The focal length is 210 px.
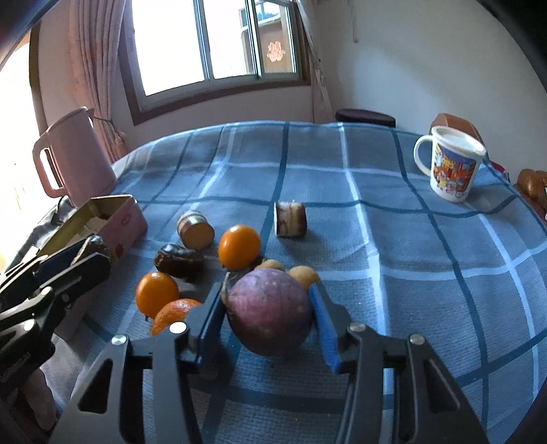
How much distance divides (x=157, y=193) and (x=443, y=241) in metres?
0.428

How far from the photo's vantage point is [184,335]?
7.2cm

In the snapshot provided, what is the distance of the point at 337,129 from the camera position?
33.1 centimetres

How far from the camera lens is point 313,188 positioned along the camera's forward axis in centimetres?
27.7

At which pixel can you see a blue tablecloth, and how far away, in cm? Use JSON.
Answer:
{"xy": [376, 238], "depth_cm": 18.4}

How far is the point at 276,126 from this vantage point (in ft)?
1.181

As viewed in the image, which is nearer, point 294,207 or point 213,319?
point 213,319

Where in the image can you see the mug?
(451,164)

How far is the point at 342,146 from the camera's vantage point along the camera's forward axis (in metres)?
0.323

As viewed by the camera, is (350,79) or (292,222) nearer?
(292,222)

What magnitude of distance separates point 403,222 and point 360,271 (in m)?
0.099

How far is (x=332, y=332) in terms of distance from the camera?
73 mm

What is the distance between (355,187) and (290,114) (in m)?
1.973

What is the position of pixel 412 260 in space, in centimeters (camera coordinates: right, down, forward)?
(14.0, 2.5, 16.5)

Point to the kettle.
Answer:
(79,157)

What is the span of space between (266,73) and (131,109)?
126.5cm

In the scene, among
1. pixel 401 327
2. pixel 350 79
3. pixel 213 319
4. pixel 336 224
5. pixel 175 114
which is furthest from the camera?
pixel 350 79

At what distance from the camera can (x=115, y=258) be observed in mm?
203

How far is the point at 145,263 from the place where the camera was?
7.86 inches

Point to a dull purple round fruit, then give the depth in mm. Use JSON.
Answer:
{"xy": [269, 311], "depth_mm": 91}

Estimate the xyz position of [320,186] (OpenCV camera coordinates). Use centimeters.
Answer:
(7.4, -6.5, 27.8)
